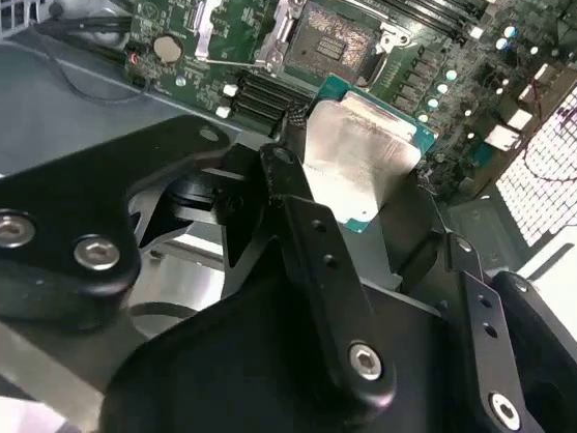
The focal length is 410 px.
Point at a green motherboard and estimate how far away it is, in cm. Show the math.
Pixel: (440, 24)
Endpoints: (127, 65), (557, 65)
Apparent span = 557 − 127 = 430 px
Actual span ≈ 32.9 cm
Depth = focal length × actual span ÷ apparent span = 410 × 32.9 ÷ 430 = 31.4 cm
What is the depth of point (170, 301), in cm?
38.3
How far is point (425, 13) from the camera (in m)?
0.294
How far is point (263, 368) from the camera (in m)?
0.061
